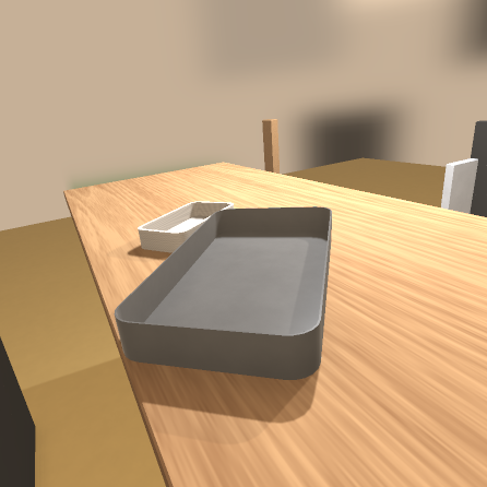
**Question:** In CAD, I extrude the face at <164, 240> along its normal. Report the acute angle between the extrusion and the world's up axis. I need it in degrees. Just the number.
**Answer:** 90

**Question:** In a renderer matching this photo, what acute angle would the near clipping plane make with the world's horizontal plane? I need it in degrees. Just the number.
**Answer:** 70

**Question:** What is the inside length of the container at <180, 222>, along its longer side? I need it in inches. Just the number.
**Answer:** 6.6

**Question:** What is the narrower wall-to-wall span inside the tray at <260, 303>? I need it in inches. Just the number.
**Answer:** 7.3

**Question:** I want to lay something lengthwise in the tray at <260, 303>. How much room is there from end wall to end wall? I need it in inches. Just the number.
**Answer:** 14.1

